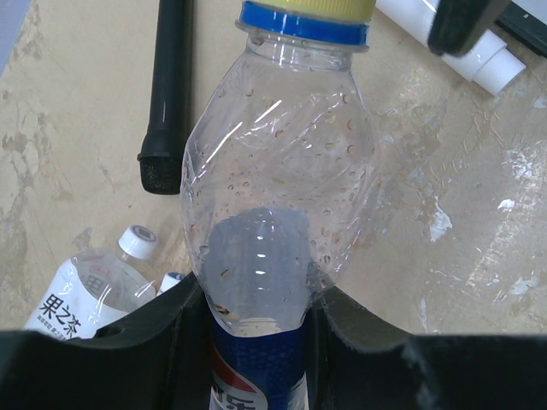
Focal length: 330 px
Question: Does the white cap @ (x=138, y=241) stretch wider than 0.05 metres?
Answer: no

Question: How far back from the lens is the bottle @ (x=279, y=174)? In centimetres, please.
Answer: About 8.2 centimetres from the camera.

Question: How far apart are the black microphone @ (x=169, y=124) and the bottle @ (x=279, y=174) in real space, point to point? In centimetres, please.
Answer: The distance is about 25.3 centimetres.

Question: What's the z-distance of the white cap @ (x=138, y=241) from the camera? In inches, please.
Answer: Maybe 11.4 inches.

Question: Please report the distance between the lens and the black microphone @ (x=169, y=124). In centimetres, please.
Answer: Close to 30.4 centimetres.

